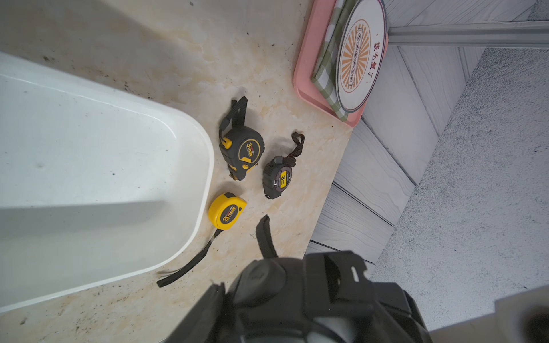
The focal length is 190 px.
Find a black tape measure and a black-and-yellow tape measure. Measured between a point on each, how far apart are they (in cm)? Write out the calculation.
Black tape measure: pixel (241, 144), depth: about 27.1 cm
Black-and-yellow tape measure: pixel (227, 206), depth: about 30.7 cm
Gap in the image plane: about 9.1 cm
Depth gap = 30.7 - 27.1 = 3.6 cm
Straight-line distance = sqrt(gap in the image plane^2 + depth gap^2) = sqrt(9.1^2 + 3.6^2) = 9.8 cm
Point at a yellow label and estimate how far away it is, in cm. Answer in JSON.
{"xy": [283, 174], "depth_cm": 36.1}
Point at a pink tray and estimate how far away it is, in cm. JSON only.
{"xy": [307, 92], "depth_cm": 35.7}
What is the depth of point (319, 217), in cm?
67.0
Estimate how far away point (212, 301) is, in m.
0.079
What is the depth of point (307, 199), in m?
0.547
